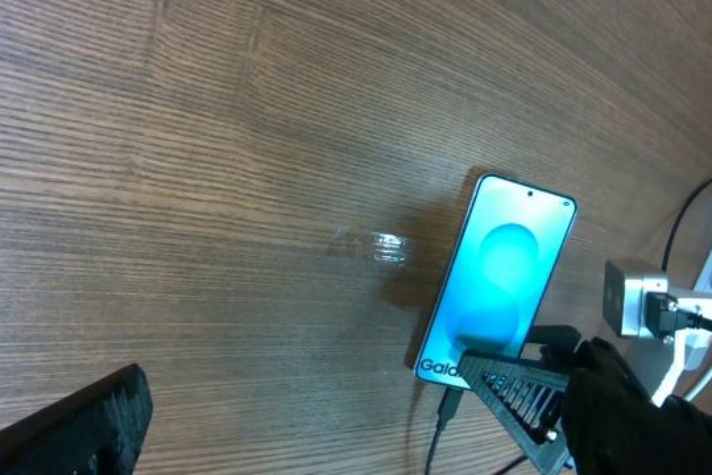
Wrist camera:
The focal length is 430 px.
For alignment with the phone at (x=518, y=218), the direction of travel is right.
